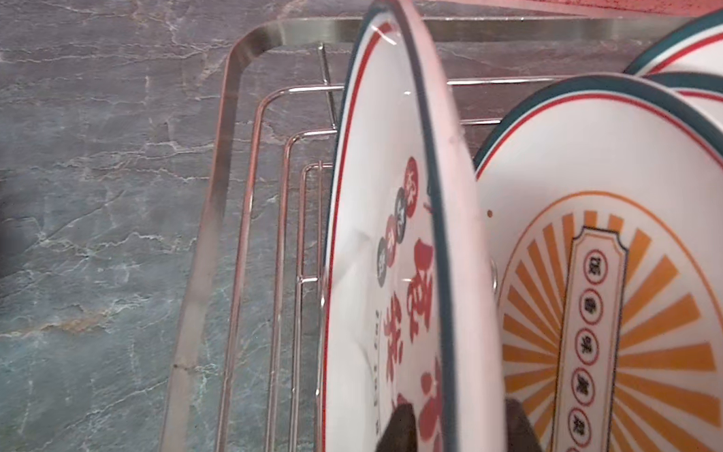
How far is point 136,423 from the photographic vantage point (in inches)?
10.25

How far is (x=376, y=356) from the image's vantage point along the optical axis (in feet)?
0.598

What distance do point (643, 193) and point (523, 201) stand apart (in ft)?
0.200

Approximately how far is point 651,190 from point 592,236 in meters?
0.030

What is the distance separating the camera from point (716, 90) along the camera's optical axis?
11.8 cm

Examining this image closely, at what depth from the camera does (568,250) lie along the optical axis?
0.522 feet

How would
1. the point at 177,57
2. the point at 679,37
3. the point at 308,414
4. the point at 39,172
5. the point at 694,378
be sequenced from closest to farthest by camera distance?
the point at 694,378, the point at 679,37, the point at 308,414, the point at 39,172, the point at 177,57

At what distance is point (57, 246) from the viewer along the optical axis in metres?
0.300

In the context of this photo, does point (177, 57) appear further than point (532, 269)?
Yes

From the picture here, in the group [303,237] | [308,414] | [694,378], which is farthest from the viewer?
[303,237]

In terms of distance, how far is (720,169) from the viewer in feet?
0.314

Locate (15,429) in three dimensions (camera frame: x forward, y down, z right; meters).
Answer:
(0.265, 0.087, -0.158)

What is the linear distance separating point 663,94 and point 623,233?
0.044 meters

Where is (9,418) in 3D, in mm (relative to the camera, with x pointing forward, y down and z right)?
(268, 83, -163)

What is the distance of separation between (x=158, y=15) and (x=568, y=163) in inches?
13.04

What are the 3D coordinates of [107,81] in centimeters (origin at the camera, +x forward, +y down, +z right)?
(34.3, -9.5, -16.9)

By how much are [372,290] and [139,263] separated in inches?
6.42

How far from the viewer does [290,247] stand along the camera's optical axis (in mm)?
289

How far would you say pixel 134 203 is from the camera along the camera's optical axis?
12.06 inches

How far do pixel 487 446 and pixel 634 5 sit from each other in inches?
16.62

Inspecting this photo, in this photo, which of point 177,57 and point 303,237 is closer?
point 303,237

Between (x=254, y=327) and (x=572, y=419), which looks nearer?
(x=572, y=419)

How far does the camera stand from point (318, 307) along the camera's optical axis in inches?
10.72
